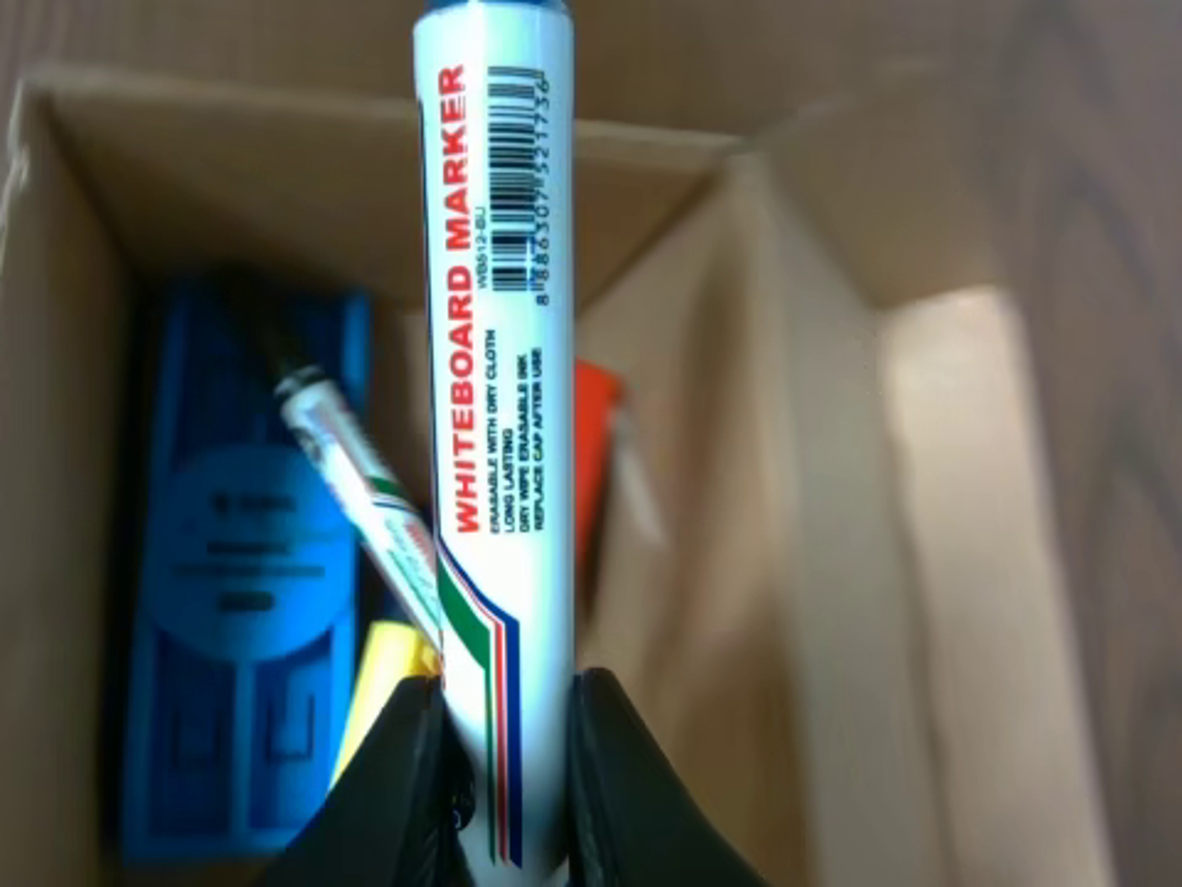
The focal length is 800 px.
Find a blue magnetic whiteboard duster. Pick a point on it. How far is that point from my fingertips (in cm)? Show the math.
Where the fingertips would meet: pixel (513, 733), depth ≈ 9.5 cm
Blue magnetic whiteboard duster: pixel (245, 617), depth ≈ 19.5 cm
Ahead = object depth - fingertip depth = 19.5 - 9.5 = 10.0 cm
Right of the fingertips ≈ -6.6 cm
Down from the fingertips ≈ 0.8 cm
Distance = √(ahead² + right² + down²) = √(10.0² + (-6.6)² + 0.8²) = 12.0 cm
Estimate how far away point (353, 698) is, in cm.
20.1
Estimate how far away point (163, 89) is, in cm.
14.2
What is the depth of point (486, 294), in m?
0.077
